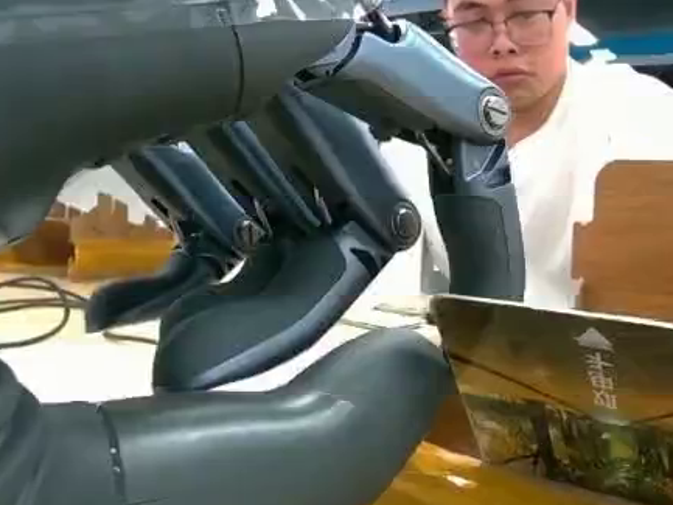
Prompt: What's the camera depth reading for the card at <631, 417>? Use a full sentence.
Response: The distance from the camera to the card at <631, 417> is 0.096 m.

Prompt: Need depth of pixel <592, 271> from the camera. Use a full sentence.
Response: Pixel <592, 271> has a depth from the camera of 0.253 m.

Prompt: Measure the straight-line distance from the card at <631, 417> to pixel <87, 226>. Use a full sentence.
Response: The Euclidean distance from the card at <631, 417> to pixel <87, 226> measures 0.926 m.

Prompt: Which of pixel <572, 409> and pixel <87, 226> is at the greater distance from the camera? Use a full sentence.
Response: Checking pixel <572, 409> against pixel <87, 226>, the farther from the camera turns out to be pixel <87, 226>.

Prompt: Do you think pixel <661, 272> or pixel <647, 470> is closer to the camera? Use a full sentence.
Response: Depth-wise, of pixel <661, 272> and pixel <647, 470>, the nearer is pixel <647, 470>.

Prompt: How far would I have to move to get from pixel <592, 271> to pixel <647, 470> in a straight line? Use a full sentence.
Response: Measured point to point, pixel <592, 271> and pixel <647, 470> are 0.163 m apart.

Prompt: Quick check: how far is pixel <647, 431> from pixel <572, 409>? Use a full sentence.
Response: Measured in 3D, the distance from pixel <647, 431> to pixel <572, 409> is 0.012 m.

